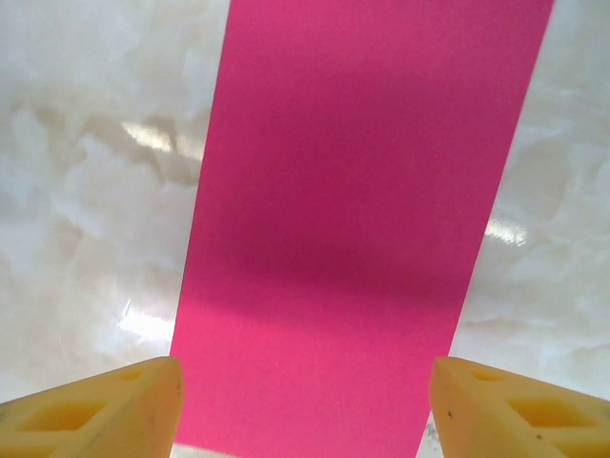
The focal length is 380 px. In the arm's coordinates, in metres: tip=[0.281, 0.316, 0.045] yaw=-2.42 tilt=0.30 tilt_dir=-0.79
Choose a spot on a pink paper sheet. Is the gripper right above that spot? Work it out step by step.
Pink paper sheet: pixel (365, 114)
Where the gripper would land: (309, 319)
Error right in the image ≈ 0.018 m
Error up in the image ≈ 0.068 m
Image right, in the arm's axes = (cos(yaw), sin(yaw)) = (cos(-2.42), sin(-2.42)) = (-0.751, -0.661)
Image up, in the arm's axes = (-sin(yaw), cos(yaw)) = (0.661, -0.751)
Move = error right · image right + error up · image up = 0.018 · (-0.751, -0.661) + 0.068 · (0.661, -0.751) = (0.031, -0.063) m
New position = tip + move = (0.281, 0.316) + (0.031, -0.063) = (0.312, 0.253) m
Distance to move = √(0.031² + (-0.063)²) = 0.070 m
Lined up (within 0.02 m)? 0.070 ≥ 0.02, so no
